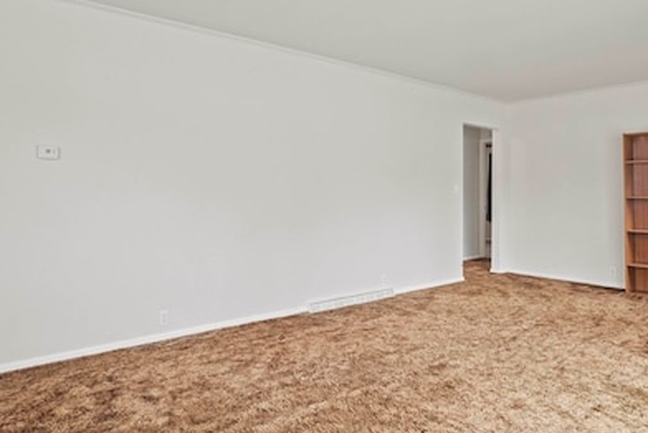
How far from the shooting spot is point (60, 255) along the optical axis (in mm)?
3002

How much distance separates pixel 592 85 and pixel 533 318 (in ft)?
10.6

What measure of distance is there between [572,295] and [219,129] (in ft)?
14.7

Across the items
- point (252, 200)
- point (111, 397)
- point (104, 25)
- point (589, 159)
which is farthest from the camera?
point (589, 159)

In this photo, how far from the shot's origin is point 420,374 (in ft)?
10.5

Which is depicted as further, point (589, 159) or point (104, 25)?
point (589, 159)

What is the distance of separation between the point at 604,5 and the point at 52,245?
4306mm

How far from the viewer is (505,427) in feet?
8.40

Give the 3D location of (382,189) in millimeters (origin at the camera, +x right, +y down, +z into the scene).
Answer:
(630, -328, 5306)

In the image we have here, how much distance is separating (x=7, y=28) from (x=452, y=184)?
517cm

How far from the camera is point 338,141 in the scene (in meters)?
4.81

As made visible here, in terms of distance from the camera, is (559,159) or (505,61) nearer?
(505,61)

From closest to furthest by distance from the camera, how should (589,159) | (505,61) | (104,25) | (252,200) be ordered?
(104,25) < (252,200) < (505,61) < (589,159)

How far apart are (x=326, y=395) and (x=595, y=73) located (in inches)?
191

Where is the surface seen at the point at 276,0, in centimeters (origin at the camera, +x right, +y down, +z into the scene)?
(-35, -156, 316)

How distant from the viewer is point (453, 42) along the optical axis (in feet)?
13.8

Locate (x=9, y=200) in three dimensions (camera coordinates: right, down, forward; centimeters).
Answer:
(-209, -10, 277)

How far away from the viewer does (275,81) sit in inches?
167

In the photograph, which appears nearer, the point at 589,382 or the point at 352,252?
the point at 589,382

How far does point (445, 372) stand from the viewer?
3246mm

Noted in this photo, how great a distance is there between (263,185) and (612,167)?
15.1 feet

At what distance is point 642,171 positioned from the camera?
19.6 feet

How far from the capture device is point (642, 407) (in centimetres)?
289
